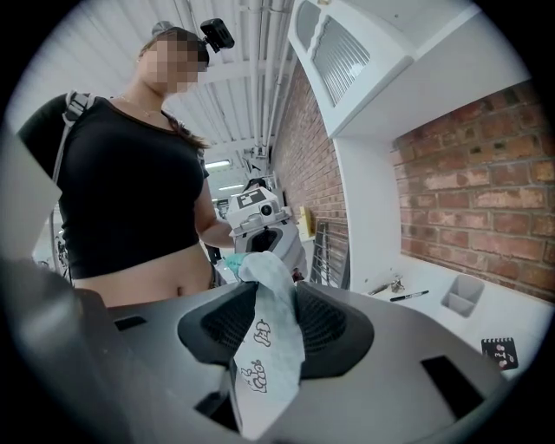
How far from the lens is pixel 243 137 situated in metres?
2.79

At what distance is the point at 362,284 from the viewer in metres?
0.37

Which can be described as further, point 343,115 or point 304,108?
point 304,108

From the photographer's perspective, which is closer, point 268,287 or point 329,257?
point 268,287

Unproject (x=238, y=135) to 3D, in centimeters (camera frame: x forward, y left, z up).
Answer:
(268.8, 89.7, 195.2)

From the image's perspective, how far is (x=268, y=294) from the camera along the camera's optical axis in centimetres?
10.5

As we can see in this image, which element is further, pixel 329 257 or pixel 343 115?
pixel 329 257

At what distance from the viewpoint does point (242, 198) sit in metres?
0.24

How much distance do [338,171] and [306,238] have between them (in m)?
0.72

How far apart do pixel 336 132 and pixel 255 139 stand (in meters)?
2.59

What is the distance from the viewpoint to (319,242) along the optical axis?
1.09 meters

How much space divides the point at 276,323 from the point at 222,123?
3.04m

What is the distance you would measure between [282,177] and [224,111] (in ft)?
5.50

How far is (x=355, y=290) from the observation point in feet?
1.21

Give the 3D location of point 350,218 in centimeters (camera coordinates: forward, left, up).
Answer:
(35.2, -21.4, 0.3)

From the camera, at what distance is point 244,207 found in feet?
0.71

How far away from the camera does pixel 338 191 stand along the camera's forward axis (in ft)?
2.86
